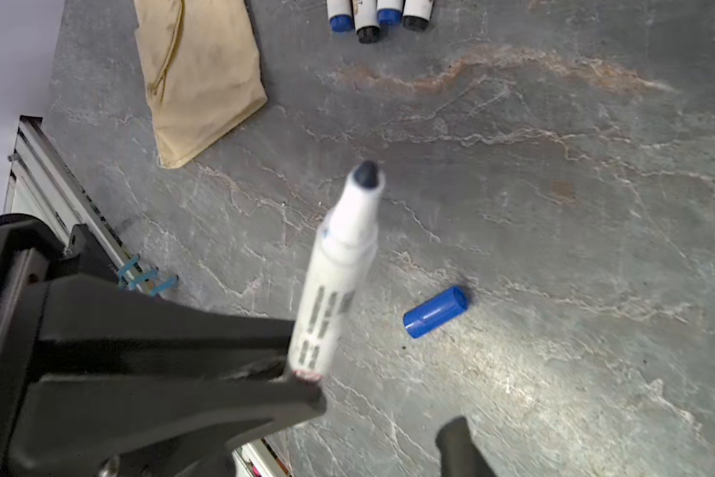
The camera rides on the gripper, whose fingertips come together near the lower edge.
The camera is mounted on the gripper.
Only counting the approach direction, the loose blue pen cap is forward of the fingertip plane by thirteen centimetres.
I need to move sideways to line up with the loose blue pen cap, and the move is five centimetres to the right.
